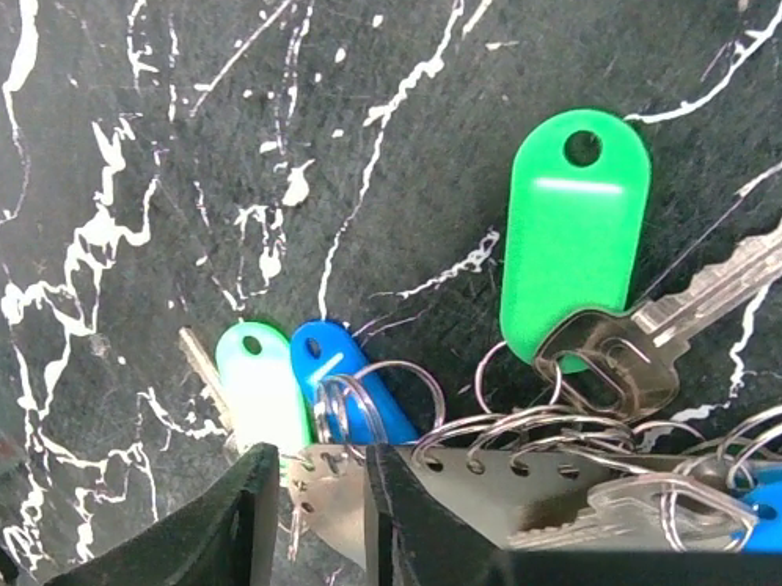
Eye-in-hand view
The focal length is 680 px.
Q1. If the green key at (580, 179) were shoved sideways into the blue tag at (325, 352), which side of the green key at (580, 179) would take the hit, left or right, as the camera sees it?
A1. left

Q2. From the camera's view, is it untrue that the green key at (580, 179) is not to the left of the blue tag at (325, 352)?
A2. no

